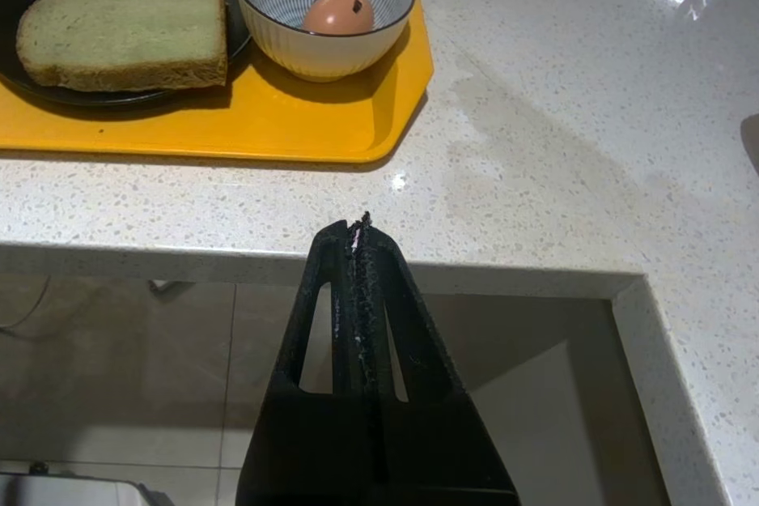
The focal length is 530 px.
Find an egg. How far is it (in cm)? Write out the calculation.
Location: (341, 15)
Edge pixels: (308, 12), (373, 12)
Apparent size = 373 - 308 = 65 px
Real size ≈ 4.3 cm
Depth = focal length · real size / apparent size = 530 · 4.3 / 65 = 35.1 cm
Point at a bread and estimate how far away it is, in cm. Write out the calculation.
Location: (117, 37)
Edge pixels: (17, 38), (225, 37)
Apparent size = √((225 - 17)² + (38 - 37)²) = 208 px
Real size ≈ 13.5 cm
Depth = focal length · real size / apparent size = 530 · 13.5 / 208 = 34.4 cm
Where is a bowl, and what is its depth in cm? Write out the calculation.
Location: (322, 57)
Edge pixels: (248, 28), (404, 28)
Apparent size = 404 - 248 = 156 px
Real size ≈ 9.8 cm
Depth = focal length · real size / apparent size = 530 · 9.8 / 156 = 33.3 cm
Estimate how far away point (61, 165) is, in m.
0.33
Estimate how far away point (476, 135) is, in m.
0.36
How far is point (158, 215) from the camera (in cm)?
31.4
